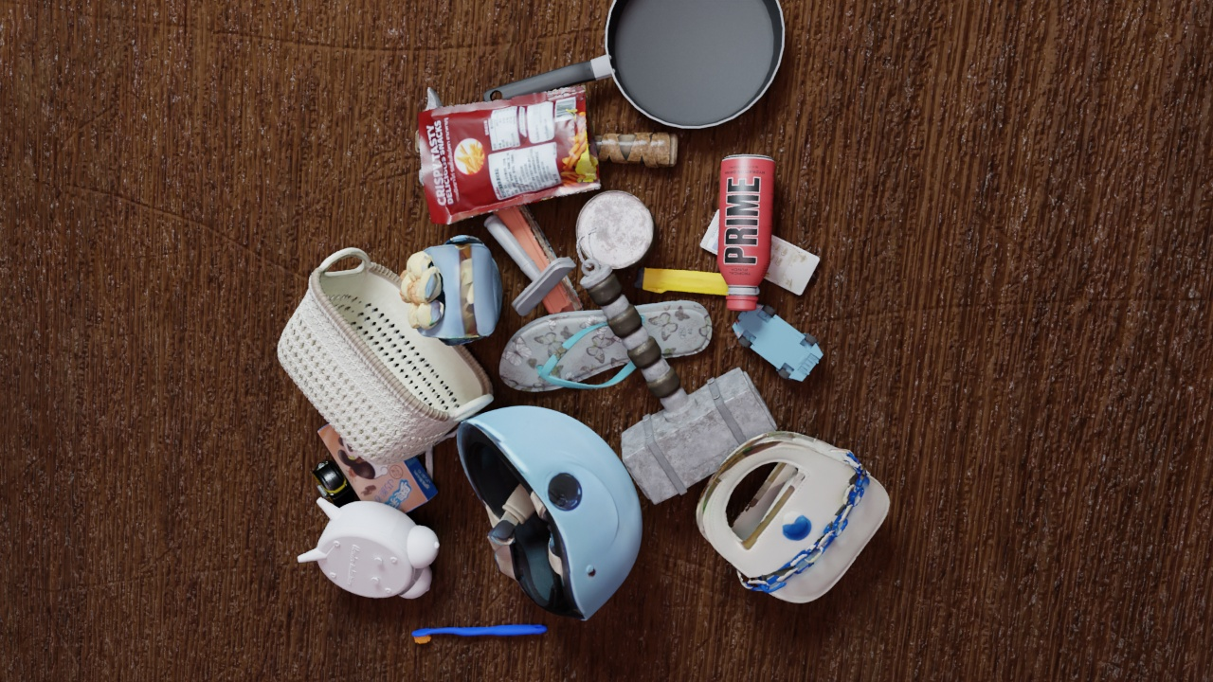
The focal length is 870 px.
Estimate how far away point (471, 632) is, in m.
1.134
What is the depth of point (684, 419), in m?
0.965
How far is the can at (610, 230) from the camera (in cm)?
103.4
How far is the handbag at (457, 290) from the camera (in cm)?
100.3
